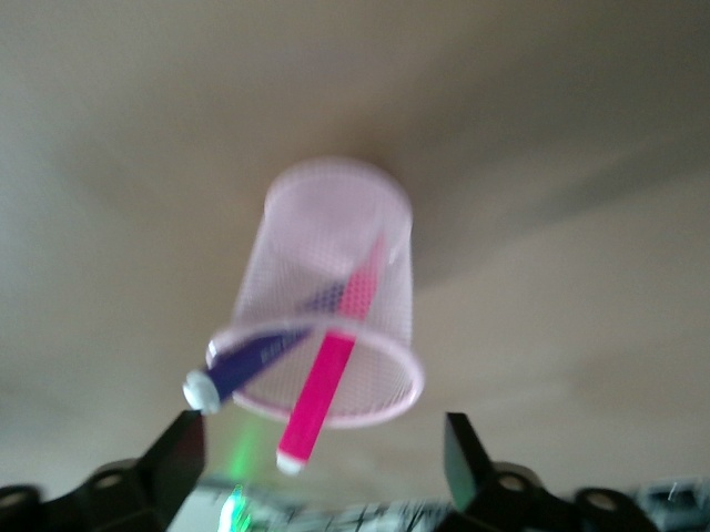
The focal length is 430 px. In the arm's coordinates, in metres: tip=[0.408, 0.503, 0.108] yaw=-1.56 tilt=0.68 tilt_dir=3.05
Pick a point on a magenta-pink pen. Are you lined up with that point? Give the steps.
Magenta-pink pen: at (322, 398)
Where the gripper would land if lowered vertically: (350, 233)
Gap right in the image ≈ -0.007 m
Gap up in the image ≈ -0.026 m
Image right, in the arm's axes = (cos(yaw), sin(yaw)) = (cos(-1.56), sin(-1.56)) = (0.011, -1.000)
Image up, in the arm's axes = (-sin(yaw), cos(yaw)) = (1.000, 0.011)
Move = gap right * image right + gap up * image up = -0.007 * (0.011, -1.000) + (-0.026) * (1.000, 0.011) = (-0.026, 0.007) m
Goal = tip + move = (0.408, 0.503) + (-0.026, 0.007) = (0.382, 0.510) m
Length of the move = sqrt((-0.026)^2 + 0.007^2) = 0.027 m
Lined up (within 0.02 m)? 0.027 >= 0.02, so no
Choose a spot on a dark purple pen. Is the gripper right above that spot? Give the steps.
Dark purple pen: at (247, 364)
Where the gripper would land if lowered vertically: (350, 233)
Gap right in the image ≈ -0.035 m
Gap up in the image ≈ 0.006 m (as if seen from straight overhead; perspective puts the point's pixel below the landing spot)
Image right, in the arm's axes = (cos(yaw), sin(yaw)) = (cos(-1.56), sin(-1.56)) = (0.011, -1.000)
Image up, in the arm's axes = (-sin(yaw), cos(yaw)) = (1.000, 0.011)
Move = gap right * image right + gap up * image up = -0.035 * (0.011, -1.000) + 0.006 * (1.000, 0.011) = (0.006, 0.035) m
Goal = tip + move = (0.408, 0.503) + (0.006, 0.035) = (0.414, 0.538) m
Length of the move = sqrt(0.006^2 + 0.035^2) = 0.036 m
Lined up (within 0.02 m)? 0.036 >= 0.02, so no
